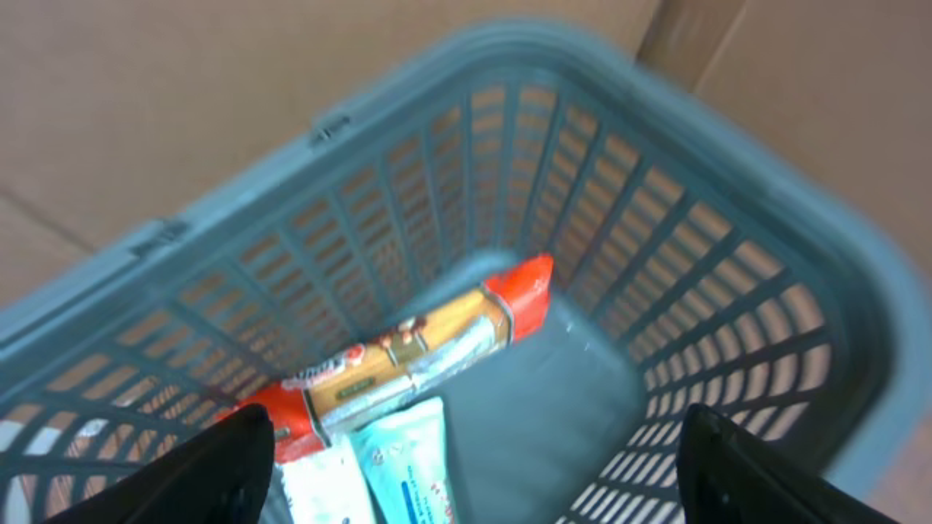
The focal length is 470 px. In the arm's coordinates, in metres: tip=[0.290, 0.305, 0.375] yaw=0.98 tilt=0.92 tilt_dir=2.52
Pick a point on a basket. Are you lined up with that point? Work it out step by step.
Basket: at (519, 150)
Going straight down, the gripper lands at: (451, 481)
Error right in the picture ≈ 0.048 m
Error up in the picture ≈ 0.232 m
Picture right, in the arm's axes = (cos(yaw), sin(yaw)) = (cos(0.98), sin(0.98)) = (0.557, 0.830)
Picture up, in the arm's axes = (-sin(yaw), cos(yaw)) = (-0.830, 0.557)
Move = error right × picture right + error up × picture up = 0.048 × (0.557, 0.830) + 0.232 × (-0.830, 0.557) = (-0.166, 0.169) m
New position = tip + move = (0.290, 0.305) + (-0.166, 0.169) = (0.124, 0.474) m
Distance to move = √((-0.166)² + 0.169²) = 0.237 m
Lined up (within 0.02 m)? 0.237 ≥ 0.02, so no
